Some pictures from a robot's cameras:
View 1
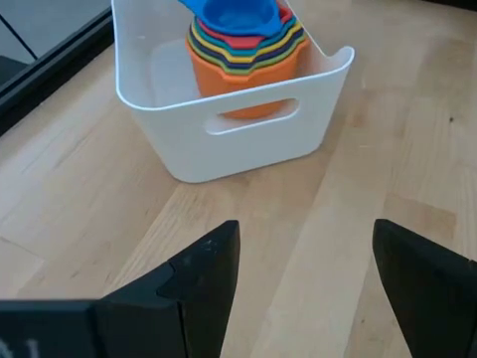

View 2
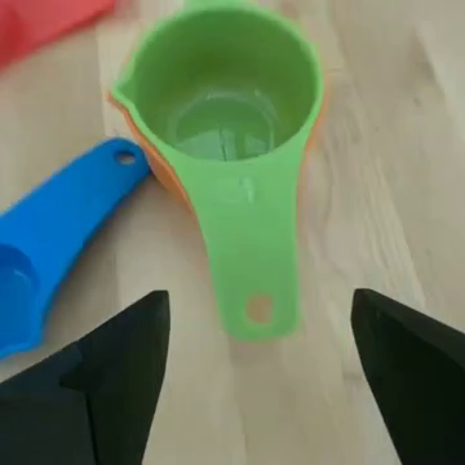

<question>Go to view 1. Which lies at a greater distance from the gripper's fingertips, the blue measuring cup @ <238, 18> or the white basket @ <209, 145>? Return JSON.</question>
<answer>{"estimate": "blue measuring cup"}</answer>
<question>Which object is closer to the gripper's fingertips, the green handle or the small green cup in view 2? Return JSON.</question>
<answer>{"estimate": "green handle"}</answer>
